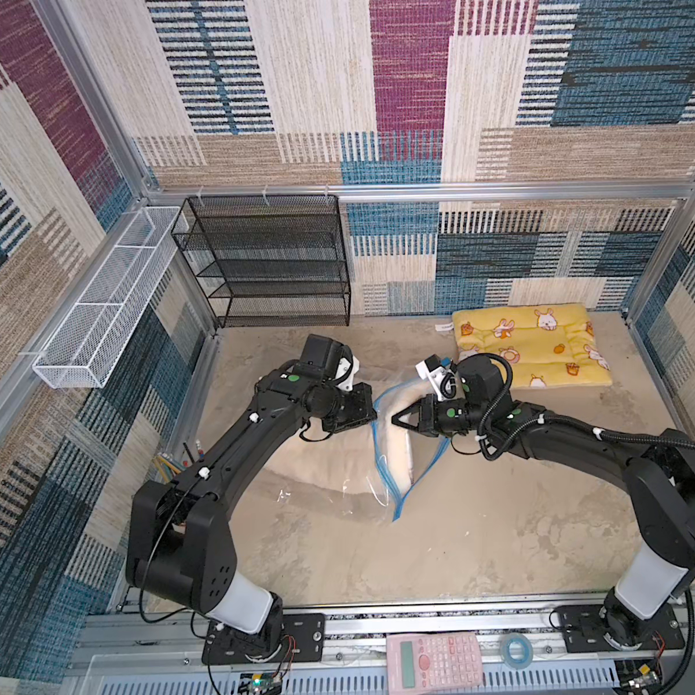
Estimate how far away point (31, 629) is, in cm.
66.5
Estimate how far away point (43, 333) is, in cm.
67.6
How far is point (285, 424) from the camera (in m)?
0.570
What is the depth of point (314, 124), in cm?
85.0
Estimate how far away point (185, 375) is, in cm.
113.6
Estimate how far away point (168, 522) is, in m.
0.485
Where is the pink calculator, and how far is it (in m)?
(415, 662), 0.715 m
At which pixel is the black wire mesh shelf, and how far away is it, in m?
(261, 261), 1.108 m
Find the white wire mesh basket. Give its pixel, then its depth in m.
(88, 345), 0.719 m
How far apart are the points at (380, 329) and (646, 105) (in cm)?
76.0
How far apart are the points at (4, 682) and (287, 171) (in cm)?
95.6
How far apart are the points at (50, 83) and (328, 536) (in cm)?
91.3
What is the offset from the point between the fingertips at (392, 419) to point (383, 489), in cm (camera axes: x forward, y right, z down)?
-3.2, -1.5, 12.2
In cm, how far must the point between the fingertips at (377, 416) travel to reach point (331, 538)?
25.6
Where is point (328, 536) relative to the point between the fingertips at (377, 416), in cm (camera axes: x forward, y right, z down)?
1.1, -9.7, 23.7
